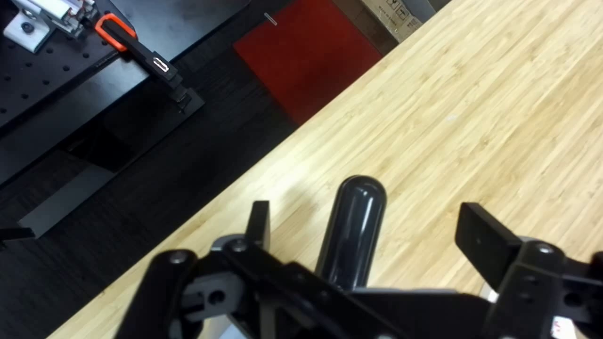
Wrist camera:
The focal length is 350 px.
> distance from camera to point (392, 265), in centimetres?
Approx. 31.0 cm.
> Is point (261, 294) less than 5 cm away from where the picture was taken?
Nope.
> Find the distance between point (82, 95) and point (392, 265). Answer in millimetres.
Approx. 395 mm.
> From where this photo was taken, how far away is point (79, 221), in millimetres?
Approx. 1118 mm.
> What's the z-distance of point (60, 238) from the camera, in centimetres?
Approx. 110.2 cm.
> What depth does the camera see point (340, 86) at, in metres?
Approx. 1.397 m.
